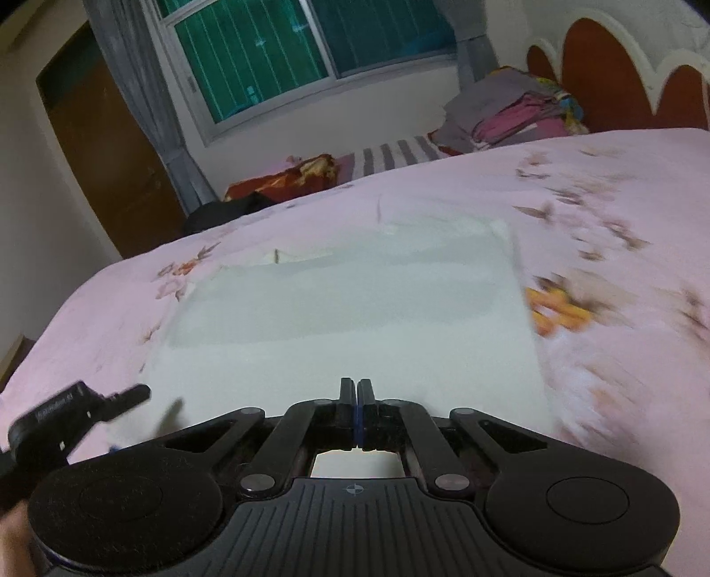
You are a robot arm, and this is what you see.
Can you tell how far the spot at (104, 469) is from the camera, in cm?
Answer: That's 4.8 cm.
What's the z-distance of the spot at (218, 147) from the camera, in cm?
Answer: The spot at (218, 147) sits about 177.0 cm away.
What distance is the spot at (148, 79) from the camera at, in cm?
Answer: The camera is 132.8 cm from the spot at (148, 79).
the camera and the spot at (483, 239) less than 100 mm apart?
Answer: no
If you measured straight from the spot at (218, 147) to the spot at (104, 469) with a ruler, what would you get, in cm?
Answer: My estimate is 215.7 cm.
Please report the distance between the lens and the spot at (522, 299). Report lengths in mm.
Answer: Approximately 240 mm.
